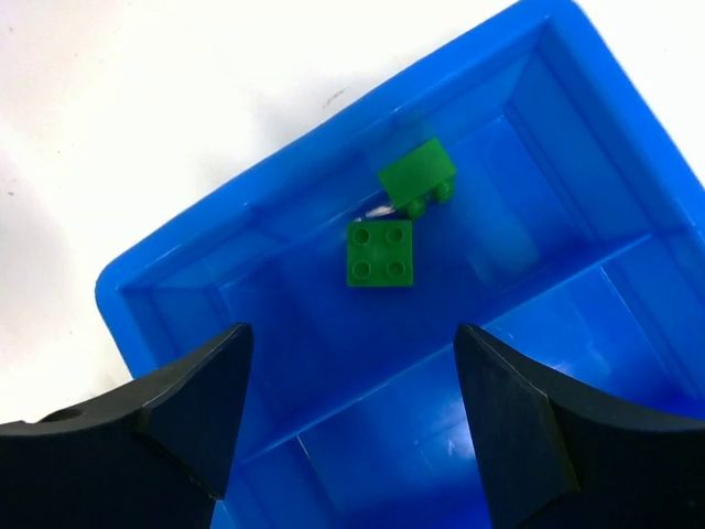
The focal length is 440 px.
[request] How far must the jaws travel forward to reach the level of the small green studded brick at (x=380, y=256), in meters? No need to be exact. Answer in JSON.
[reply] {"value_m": 0.06}
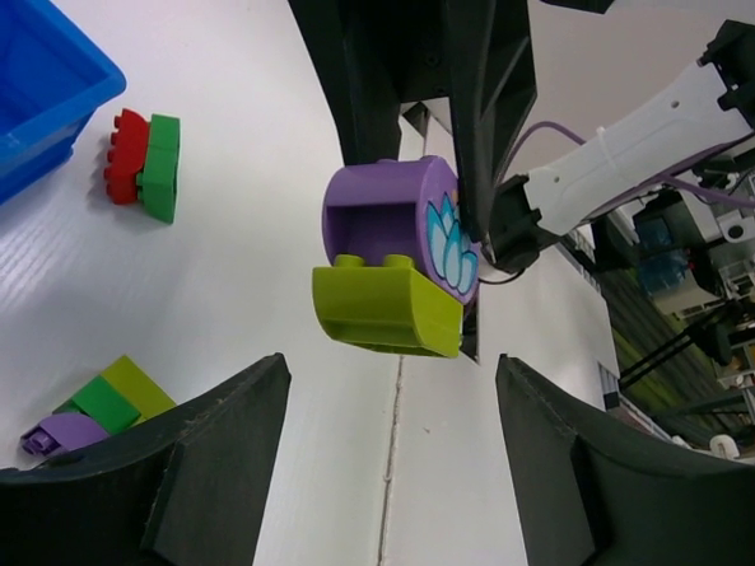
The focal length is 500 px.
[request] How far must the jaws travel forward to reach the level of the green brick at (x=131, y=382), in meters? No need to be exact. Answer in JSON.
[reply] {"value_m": 0.07}
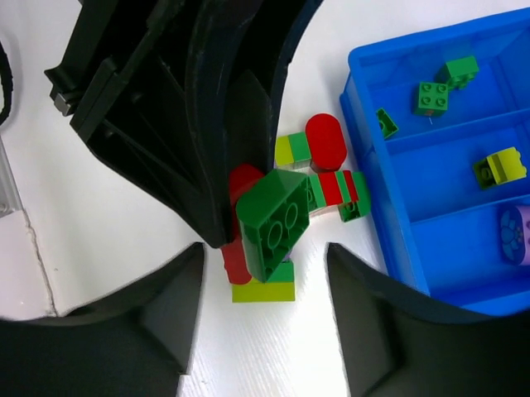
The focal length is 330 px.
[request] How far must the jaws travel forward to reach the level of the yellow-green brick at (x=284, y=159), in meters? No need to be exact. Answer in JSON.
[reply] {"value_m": 0.18}
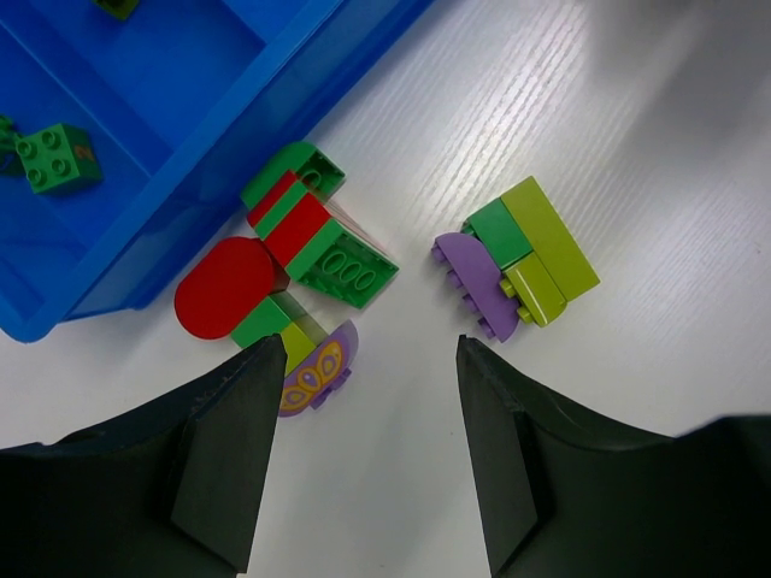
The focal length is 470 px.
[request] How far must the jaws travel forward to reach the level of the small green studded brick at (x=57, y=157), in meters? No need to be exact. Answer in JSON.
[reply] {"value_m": 0.15}
